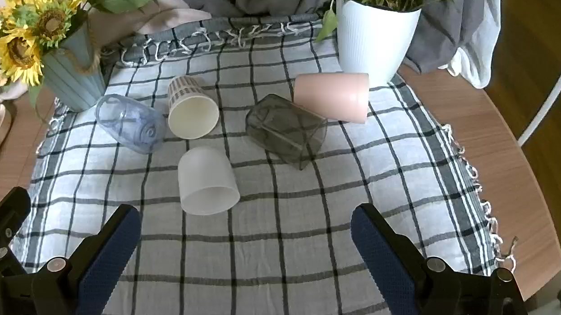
The pink cup at pixel 337,97 is approximately 0.06 m in width.
In reality, the white cup at pixel 207,184 is 0.06 m wide.
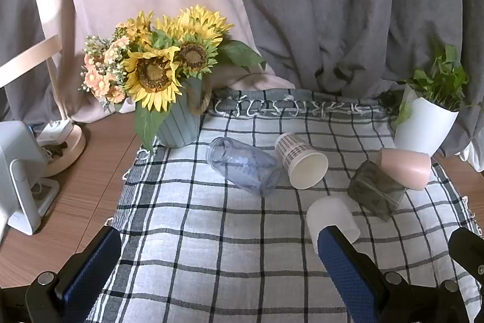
The paper cup at pixel 305,164 is approximately 0.06 m in width.
